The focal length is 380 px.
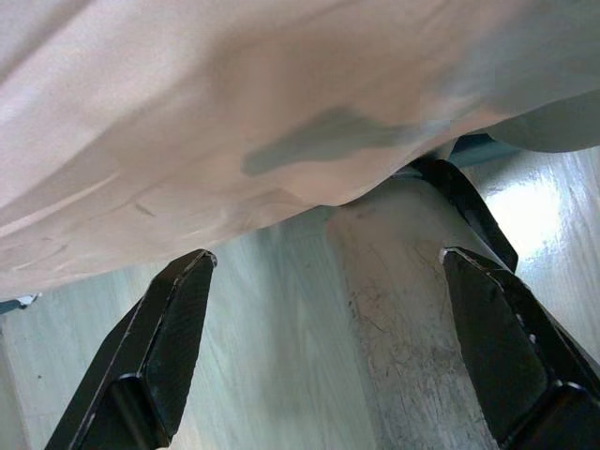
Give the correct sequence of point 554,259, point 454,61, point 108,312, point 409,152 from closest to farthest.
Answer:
point 454,61
point 409,152
point 554,259
point 108,312

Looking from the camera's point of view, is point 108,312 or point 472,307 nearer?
point 472,307

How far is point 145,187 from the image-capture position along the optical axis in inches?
5.17

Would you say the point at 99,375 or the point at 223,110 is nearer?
the point at 99,375

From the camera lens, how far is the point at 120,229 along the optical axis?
175 mm

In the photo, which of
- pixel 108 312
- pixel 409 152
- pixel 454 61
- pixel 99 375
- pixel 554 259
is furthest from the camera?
pixel 108 312

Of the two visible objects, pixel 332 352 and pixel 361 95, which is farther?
pixel 332 352

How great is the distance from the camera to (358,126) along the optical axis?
0.11 meters

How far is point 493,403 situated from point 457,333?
0.074 ft

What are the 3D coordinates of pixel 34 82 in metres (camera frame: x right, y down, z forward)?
(-0.055, -0.029, 0.078)

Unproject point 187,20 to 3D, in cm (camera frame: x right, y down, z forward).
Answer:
(-2.1, -3.7, 6.9)

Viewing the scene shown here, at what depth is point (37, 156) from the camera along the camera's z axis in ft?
0.33

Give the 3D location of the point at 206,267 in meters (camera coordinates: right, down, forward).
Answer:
(-0.028, 0.012, 0.109)

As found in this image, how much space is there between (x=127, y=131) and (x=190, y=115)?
1.8cm

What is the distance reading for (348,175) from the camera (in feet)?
0.52

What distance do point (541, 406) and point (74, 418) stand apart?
79 mm

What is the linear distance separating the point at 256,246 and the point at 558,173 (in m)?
0.37

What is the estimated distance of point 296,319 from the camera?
519mm

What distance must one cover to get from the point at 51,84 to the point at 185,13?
33 millimetres

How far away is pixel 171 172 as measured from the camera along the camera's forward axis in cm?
12.1

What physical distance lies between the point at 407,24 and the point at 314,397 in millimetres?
523

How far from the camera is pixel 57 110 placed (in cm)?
8.6

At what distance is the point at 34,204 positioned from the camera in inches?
5.25
